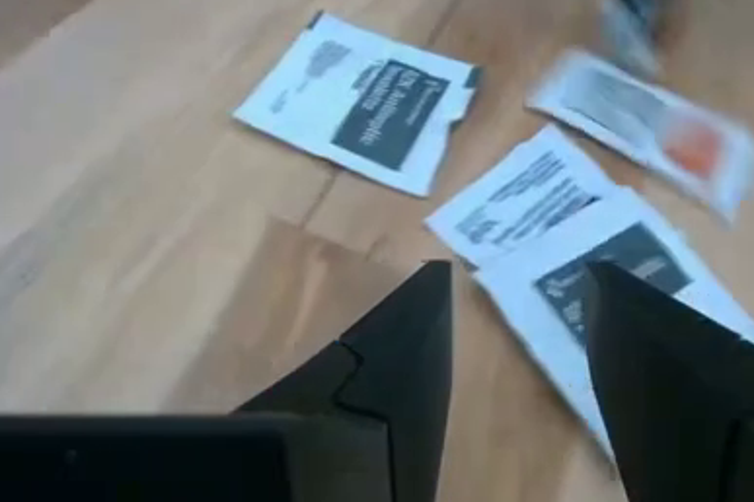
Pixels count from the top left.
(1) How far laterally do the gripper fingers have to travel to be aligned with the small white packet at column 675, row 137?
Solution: Estimate: 5 centimeters to the right.
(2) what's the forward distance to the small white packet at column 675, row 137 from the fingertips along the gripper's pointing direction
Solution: 9 centimeters ahead.
